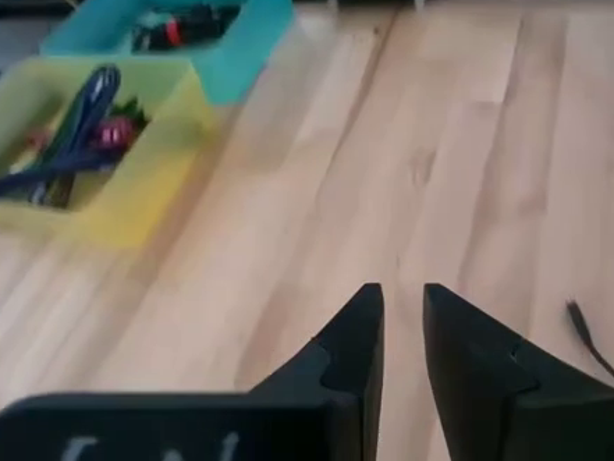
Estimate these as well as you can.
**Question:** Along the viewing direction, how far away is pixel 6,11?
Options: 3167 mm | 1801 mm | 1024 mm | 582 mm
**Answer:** 3167 mm

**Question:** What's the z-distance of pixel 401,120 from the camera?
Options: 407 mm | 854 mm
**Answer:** 407 mm

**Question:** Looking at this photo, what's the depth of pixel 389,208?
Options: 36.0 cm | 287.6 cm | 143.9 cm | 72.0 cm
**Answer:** 36.0 cm

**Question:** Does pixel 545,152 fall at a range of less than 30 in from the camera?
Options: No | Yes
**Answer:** Yes

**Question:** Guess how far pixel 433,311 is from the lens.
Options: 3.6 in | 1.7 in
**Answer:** 3.6 in

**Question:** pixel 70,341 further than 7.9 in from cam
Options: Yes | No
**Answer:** Yes

